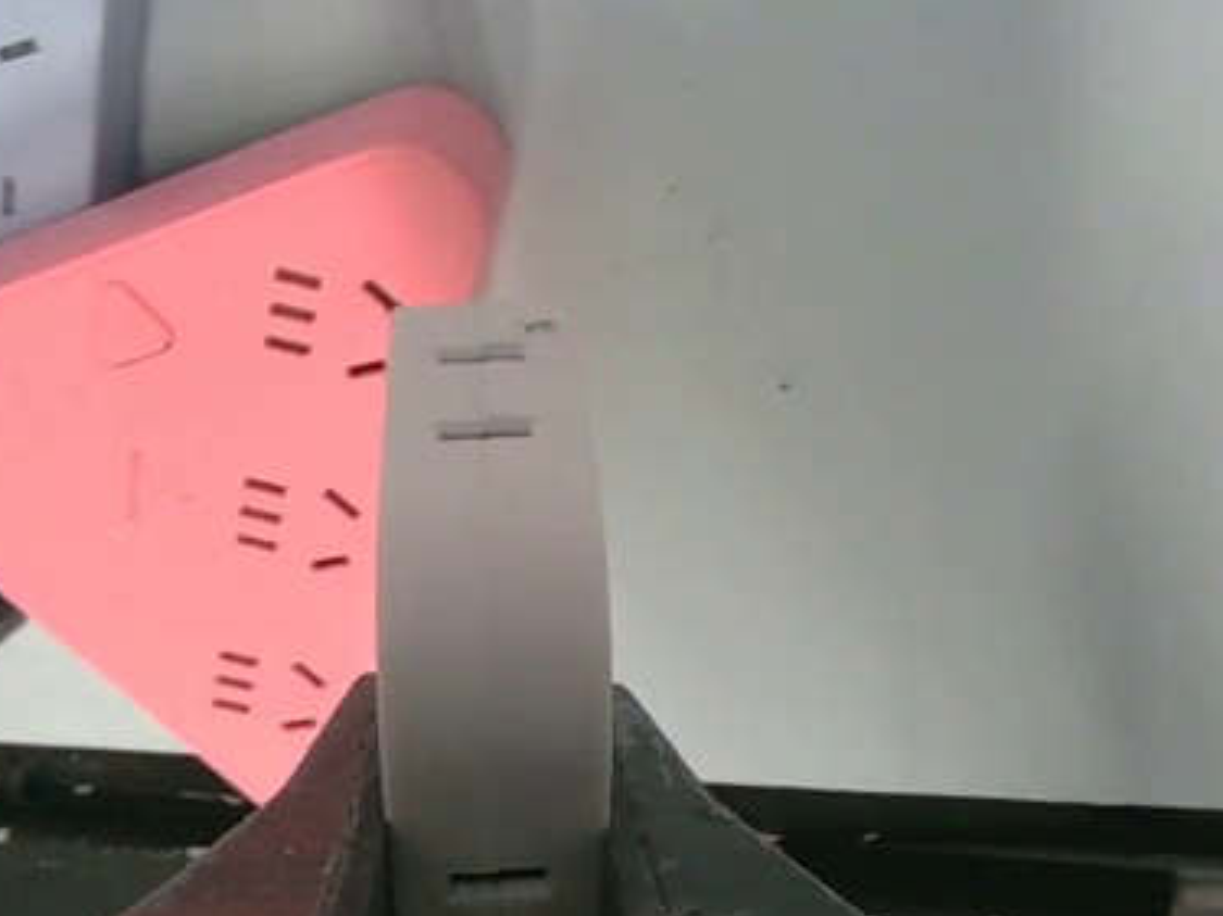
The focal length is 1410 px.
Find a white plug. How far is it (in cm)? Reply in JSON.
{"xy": [494, 673], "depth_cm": 10.0}
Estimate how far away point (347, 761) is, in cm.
11.6
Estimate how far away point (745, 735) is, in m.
0.280
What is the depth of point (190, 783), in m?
0.369
